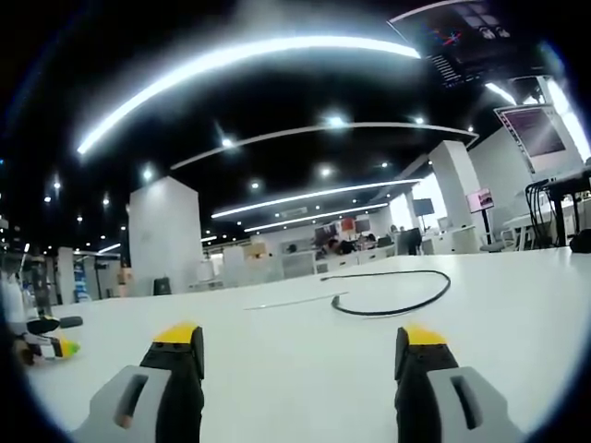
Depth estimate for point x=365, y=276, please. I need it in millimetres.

664 mm

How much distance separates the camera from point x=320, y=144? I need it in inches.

133.6 in

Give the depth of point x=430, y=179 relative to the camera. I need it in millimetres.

4900 mm

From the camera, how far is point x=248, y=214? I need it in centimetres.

521.3 cm

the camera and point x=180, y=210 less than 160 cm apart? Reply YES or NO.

NO

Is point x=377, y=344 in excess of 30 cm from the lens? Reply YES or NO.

NO

